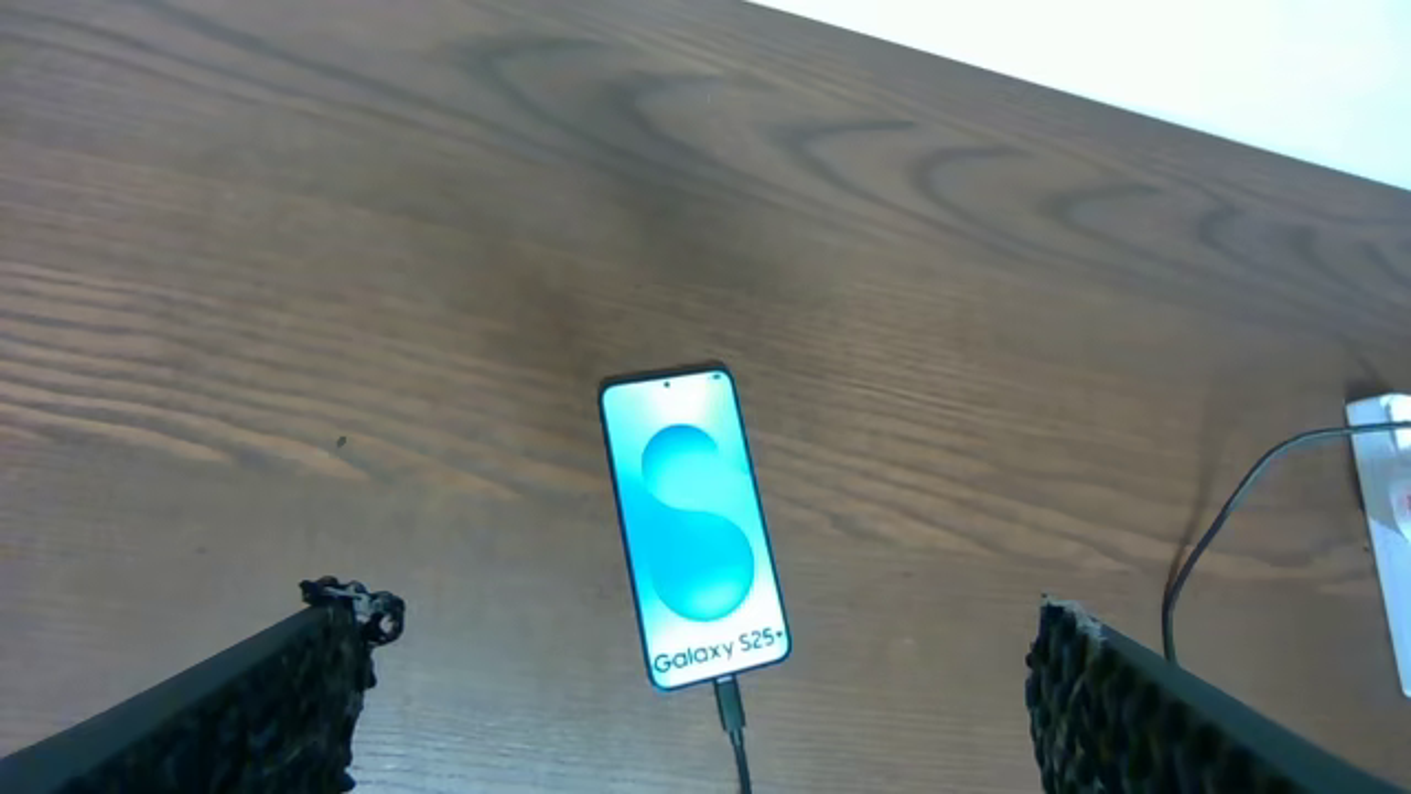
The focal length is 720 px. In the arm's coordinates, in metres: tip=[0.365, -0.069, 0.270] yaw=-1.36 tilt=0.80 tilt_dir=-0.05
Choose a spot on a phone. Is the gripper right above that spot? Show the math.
Phone: at (695, 530)
Spot straight below the gripper: (559, 631)
Gap right in the image ≈ 0.065 m
Gap up in the image ≈ 0.051 m
Image right, in the arm's axes = (cos(yaw), sin(yaw)) = (cos(-1.36), sin(-1.36)) = (0.209, -0.978)
Image up, in the arm's axes = (-sin(yaw), cos(yaw)) = (0.978, 0.209)
Move = gap right × image right + gap up × image up = 0.065 × (0.209, -0.978) + 0.051 × (0.978, 0.209) = (0.063, -0.053) m
Target = tip + move = (0.365, -0.069) + (0.063, -0.053) = (0.428, -0.122) m
Distance to move = √(0.063² + (-0.053)²) = 0.082 m
Lined up (within 0.02 m)? 0.082 ≥ 0.02, so no
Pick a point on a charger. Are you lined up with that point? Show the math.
Charger: at (724, 717)
Spot straight below the gripper: (559, 631)
Gap right in the image ≈ 0.084 m
Gap up in the image ≈ -0.041 m
Image right, in the arm's axes = (cos(yaw), sin(yaw)) = (cos(-1.36), sin(-1.36)) = (0.209, -0.978)
Image up, in the arm's axes = (-sin(yaw), cos(yaw)) = (0.978, 0.209)
Move = gap right × image right + gap up × image up = 0.084 × (0.209, -0.978) + (-0.041) × (0.978, 0.209) = (-0.023, -0.091) m
Target = tip + move = (0.365, -0.069) + (-0.023, -0.091) = (0.342, -0.160) m
Distance to move = √((-0.023)² + (-0.091)²) = 0.094 m
Lined up (within 0.02 m)? 0.094 ≥ 0.02, so no
